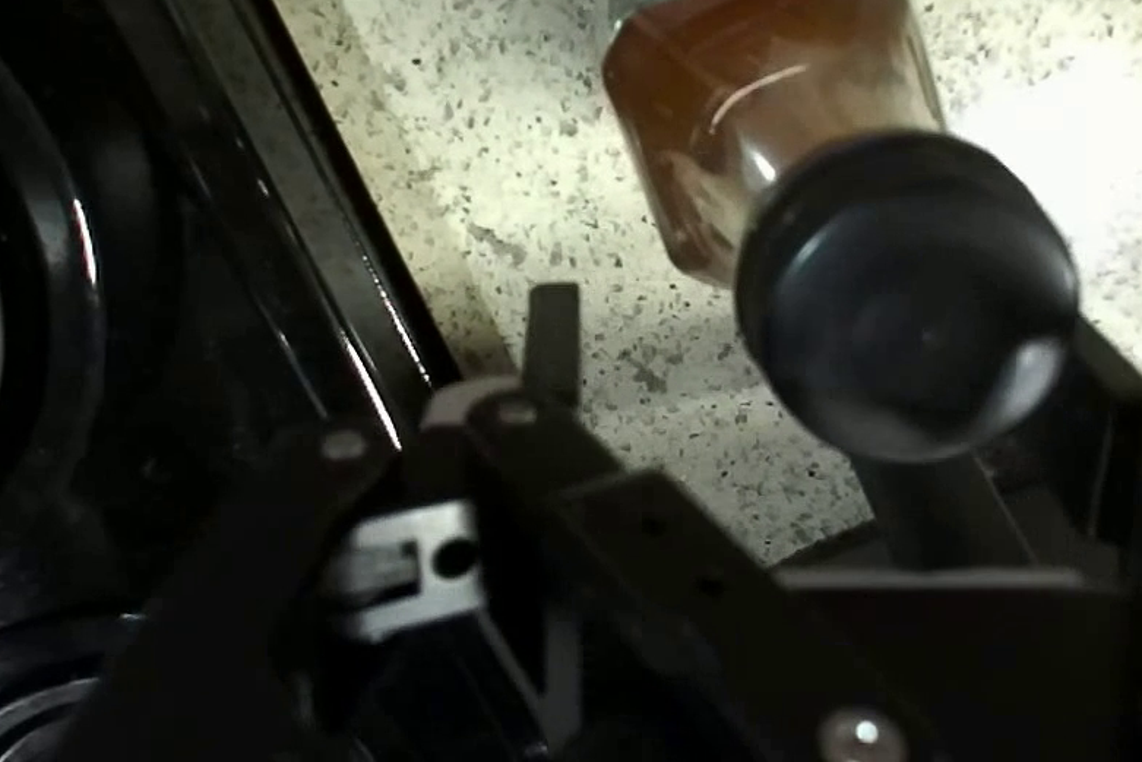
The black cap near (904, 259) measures 4.0 cm across.
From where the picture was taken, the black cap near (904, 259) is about 12.9 cm away.
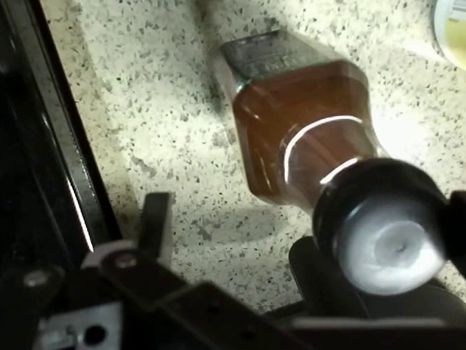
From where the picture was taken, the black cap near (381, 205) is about 15.0 cm away.
